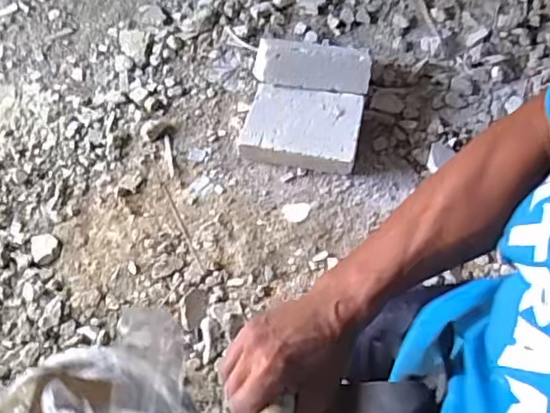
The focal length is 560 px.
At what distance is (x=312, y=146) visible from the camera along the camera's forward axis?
1.451 m

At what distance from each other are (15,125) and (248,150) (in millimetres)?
668

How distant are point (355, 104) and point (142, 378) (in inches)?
42.70

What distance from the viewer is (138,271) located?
54.20 inches

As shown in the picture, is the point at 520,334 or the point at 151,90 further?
the point at 151,90

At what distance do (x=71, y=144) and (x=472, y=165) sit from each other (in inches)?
50.44

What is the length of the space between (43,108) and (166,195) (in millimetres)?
447

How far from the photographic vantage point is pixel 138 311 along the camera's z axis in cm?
133.3

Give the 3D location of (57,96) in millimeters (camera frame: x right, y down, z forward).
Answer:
(-629, -318, 1551)

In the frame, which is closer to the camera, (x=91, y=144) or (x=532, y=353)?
(x=532, y=353)

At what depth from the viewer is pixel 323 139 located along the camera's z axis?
1.454 m

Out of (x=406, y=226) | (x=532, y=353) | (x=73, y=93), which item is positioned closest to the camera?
(x=532, y=353)

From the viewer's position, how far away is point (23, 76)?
156.7 cm

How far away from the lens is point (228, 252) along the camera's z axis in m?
1.404

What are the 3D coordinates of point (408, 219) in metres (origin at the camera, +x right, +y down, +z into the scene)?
(0.110, 0.010, 0.471)

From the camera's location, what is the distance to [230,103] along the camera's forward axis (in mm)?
1609

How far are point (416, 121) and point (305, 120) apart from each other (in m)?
0.349

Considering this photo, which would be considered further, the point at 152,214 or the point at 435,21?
the point at 435,21

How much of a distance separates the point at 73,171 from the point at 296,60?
0.669 metres

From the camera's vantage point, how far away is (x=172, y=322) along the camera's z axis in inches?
52.38

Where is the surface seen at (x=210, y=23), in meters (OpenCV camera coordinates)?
(-0.202, -0.569, 1.703)

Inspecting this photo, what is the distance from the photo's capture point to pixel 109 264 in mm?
1378

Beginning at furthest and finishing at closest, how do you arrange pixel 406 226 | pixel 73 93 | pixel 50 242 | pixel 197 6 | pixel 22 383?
1. pixel 197 6
2. pixel 73 93
3. pixel 50 242
4. pixel 22 383
5. pixel 406 226
